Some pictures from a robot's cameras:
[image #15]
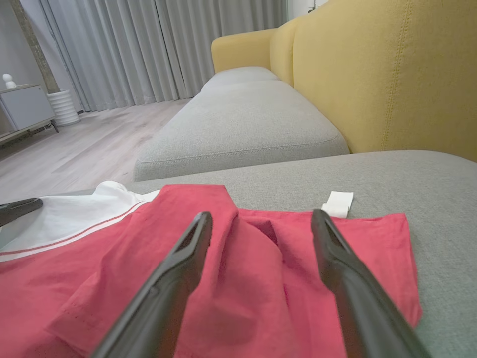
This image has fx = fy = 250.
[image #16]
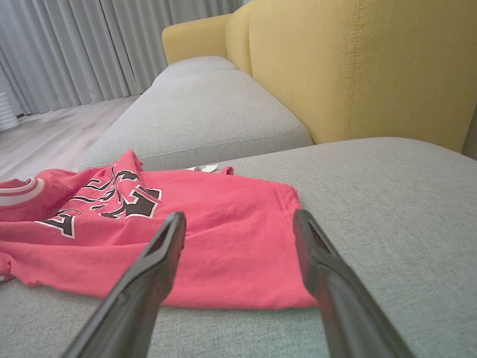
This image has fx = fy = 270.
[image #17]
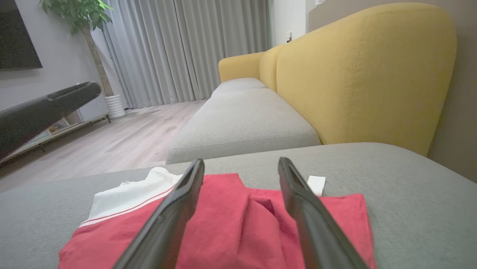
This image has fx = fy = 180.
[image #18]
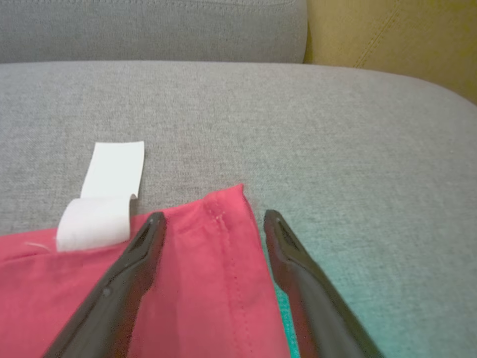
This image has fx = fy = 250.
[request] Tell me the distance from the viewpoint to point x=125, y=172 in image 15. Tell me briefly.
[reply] About 4.8 ft from the camera.
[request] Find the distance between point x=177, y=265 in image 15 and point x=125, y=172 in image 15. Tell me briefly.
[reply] Looks like 4.9 ft.
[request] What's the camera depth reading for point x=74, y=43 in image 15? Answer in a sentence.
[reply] Its depth is about 10.8 ft.
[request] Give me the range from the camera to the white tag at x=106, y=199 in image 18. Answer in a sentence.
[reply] It's 0.3 ft away.
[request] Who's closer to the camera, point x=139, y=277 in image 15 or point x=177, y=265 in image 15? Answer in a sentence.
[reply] Point x=177, y=265 in image 15 is nearer.
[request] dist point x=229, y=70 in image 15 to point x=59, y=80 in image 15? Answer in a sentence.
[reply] The distance is about 7.6 ft.
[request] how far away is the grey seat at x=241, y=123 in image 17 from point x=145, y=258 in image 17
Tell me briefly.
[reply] Around 2.1 ft.
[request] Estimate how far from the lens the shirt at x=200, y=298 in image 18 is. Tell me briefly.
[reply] 0.3 ft from the camera.
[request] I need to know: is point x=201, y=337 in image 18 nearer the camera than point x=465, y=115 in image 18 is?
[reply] yes
